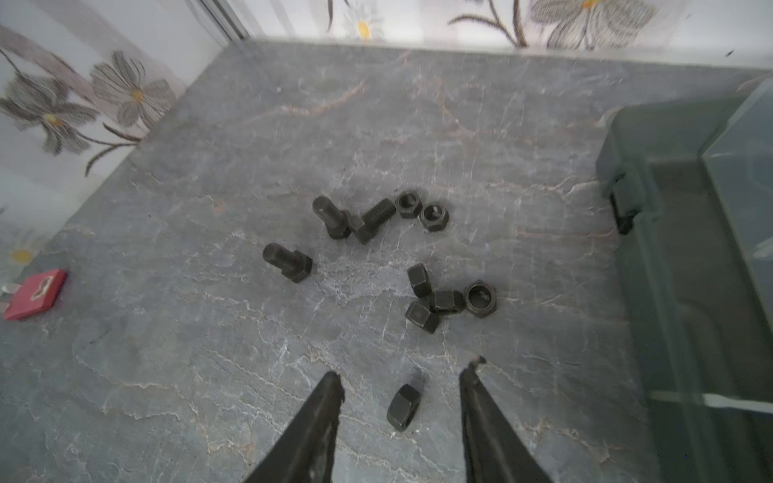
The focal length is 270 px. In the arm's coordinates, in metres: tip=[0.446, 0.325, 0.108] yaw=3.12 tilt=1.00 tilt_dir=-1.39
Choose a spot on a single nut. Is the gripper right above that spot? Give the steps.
Single nut: at (404, 407)
Going straight down, the gripper lands at: (440, 389)
Gap right in the image ≈ -0.019 m
Gap up in the image ≈ -0.008 m
Image right, in the arm's axes = (cos(yaw), sin(yaw)) = (cos(3.12), sin(3.12)) = (-1.000, 0.022)
Image up, in the arm's axes = (-sin(yaw), cos(yaw)) = (-0.022, -1.000)
Move = gap right × image right + gap up × image up = -0.019 × (-1.000, 0.022) + (-0.008) × (-0.022, -1.000) = (0.019, 0.008) m
Goal = tip + move = (0.446, 0.325) + (0.019, 0.008) = (0.465, 0.333) m
Distance to move = √(0.019² + 0.008²) = 0.021 m
Lined up (within 0.02 m)? 0.021 ≥ 0.02, so no
